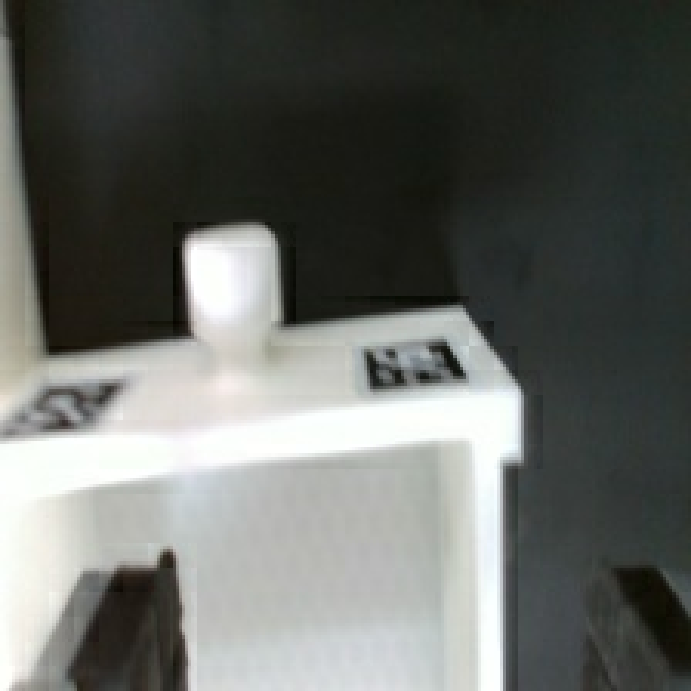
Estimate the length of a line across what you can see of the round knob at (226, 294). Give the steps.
Real size ≈ 1.9 cm
Edges: (185, 297), (277, 292)
Size in the image = √((277 − 185)² + (297 − 292)²) = 92 px
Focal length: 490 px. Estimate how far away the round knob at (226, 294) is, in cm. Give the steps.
Distance from the camera = focal length × real size ÷ size in the image = 490 × 1.9 ÷ 92 = 10.1 cm
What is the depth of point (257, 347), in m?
0.11
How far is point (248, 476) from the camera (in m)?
0.14
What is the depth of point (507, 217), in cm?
13.1
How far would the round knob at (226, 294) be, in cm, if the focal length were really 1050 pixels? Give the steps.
Distance from the camera = focal length × real size ÷ size in the image = 1050 × 1.9 ÷ 92 = 21.7 cm
